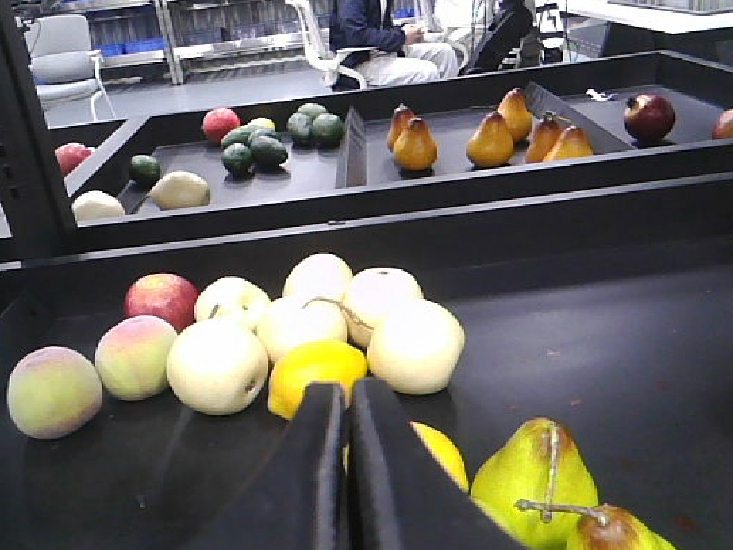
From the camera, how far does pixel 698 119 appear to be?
4.162 feet

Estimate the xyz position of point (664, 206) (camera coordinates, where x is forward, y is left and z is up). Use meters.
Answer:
(0.818, -0.340, 0.079)

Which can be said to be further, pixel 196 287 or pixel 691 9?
pixel 691 9

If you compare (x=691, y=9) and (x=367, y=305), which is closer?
(x=367, y=305)

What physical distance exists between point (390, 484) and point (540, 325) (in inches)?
24.82

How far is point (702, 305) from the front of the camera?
0.698 m

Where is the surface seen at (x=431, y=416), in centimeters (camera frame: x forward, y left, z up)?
(57.9, -5.3, -11.5)

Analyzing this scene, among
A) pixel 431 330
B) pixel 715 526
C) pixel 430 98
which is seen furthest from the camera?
pixel 430 98

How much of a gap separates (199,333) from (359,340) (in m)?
0.145

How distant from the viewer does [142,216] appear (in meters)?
0.902

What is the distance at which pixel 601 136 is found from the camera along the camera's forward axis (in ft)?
3.599

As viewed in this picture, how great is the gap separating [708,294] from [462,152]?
24.48 inches

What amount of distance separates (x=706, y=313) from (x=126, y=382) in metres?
0.543

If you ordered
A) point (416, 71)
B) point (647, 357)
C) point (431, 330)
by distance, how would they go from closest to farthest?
point (431, 330)
point (647, 357)
point (416, 71)

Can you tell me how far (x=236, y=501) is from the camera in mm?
80

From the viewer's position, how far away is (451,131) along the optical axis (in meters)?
1.407

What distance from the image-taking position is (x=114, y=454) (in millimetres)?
580

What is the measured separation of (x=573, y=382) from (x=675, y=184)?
33.4 cm

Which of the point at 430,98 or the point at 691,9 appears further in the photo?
the point at 691,9

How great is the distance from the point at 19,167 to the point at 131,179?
50.1 centimetres

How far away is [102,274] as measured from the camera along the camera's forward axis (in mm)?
808

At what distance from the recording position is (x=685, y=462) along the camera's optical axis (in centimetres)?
50.4

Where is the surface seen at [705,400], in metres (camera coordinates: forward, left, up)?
(0.564, -0.264, -0.098)
